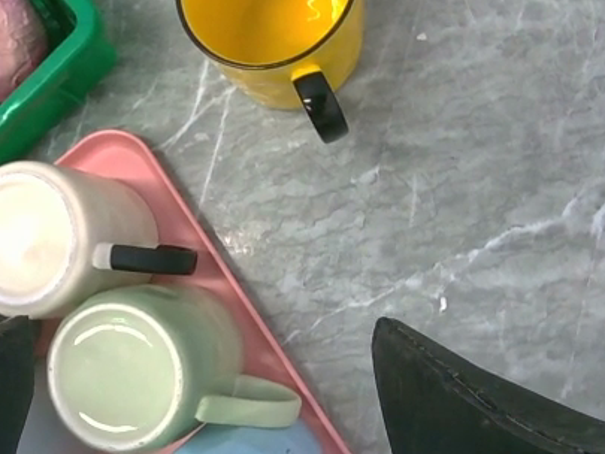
In screen terms, is the teal mug seen at (144, 360) up or down from the yellow mug seen at (269, 0)?
down

Right or left: which way would the teal mug seen at (144, 360) need to move to be horizontally centred in the frame?
right

The gripper won't move. Which way, right or left in this image, does the yellow mug seen at (269, 0) have to travel to get in line with it?
left

Does moving the gripper forward 3 centimetres result in the fingertips stopping short of the teal mug seen at (144, 360)? Yes or no?
yes

